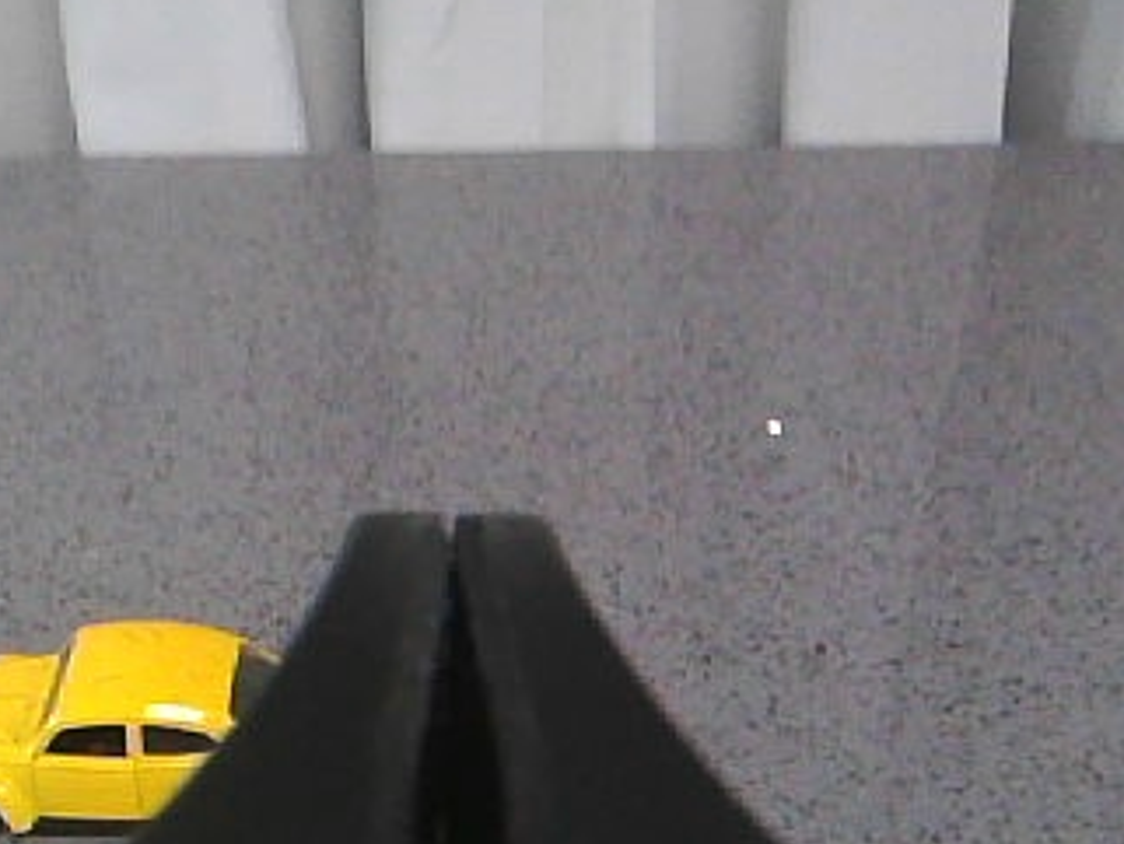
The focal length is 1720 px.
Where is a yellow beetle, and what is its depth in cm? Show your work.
Position in the image: (89, 733)
Edge pixels: (77, 633), (99, 817)
Size in pixels = √((99 − 77)² + (817 − 633)²) = 185 px
True size ≈ 4.5 cm
Depth = focal length × true size / size in pixels = 1720 × 4.5 / 185 = 41.8 cm
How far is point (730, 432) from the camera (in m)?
0.582
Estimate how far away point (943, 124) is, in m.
0.760
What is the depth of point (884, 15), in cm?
73.3
